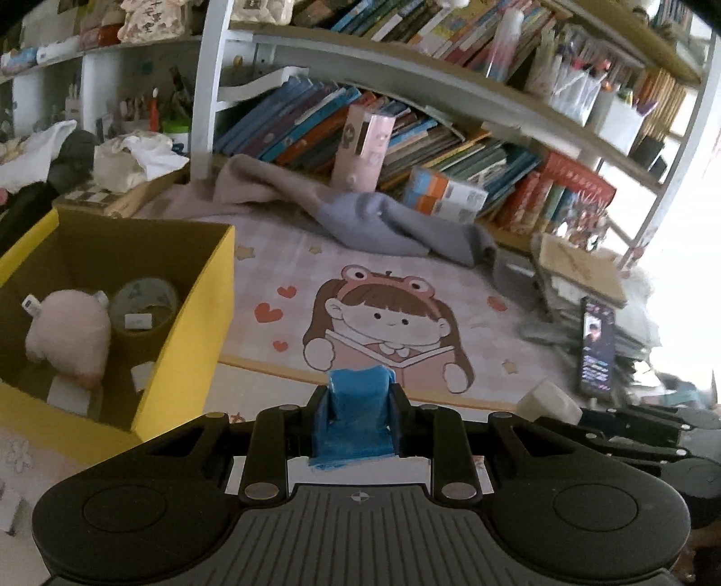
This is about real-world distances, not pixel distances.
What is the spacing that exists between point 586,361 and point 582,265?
196 millimetres

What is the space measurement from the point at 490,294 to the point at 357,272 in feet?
0.766

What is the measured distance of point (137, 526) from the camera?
0.137 feet

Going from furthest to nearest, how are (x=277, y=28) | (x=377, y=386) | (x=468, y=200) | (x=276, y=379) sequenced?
1. (x=468, y=200)
2. (x=277, y=28)
3. (x=276, y=379)
4. (x=377, y=386)

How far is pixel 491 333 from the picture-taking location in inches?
18.34

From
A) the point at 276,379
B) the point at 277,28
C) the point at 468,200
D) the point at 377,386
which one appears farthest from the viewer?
the point at 468,200

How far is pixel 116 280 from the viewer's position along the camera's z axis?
1.044 feet

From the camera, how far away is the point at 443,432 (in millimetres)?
85

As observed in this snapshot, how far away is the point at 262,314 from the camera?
1.255ft

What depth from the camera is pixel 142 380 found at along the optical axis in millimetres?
247

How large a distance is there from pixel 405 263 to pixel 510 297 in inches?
7.83

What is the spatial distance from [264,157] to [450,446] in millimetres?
681

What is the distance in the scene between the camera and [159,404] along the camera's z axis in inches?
6.63

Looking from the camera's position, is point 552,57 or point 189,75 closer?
point 552,57

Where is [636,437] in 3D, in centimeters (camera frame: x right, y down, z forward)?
(19.4, 8.9, 16.6)

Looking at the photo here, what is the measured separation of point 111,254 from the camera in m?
0.294

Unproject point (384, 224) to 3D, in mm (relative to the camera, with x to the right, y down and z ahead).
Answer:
(37, -141, 533)

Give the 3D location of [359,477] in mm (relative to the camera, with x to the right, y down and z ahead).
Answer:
(-2, 142, 263)

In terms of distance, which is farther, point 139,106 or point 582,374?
point 139,106

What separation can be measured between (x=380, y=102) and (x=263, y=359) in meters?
0.507

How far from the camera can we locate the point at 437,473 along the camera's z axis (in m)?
0.067

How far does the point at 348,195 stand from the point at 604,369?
49.0 centimetres
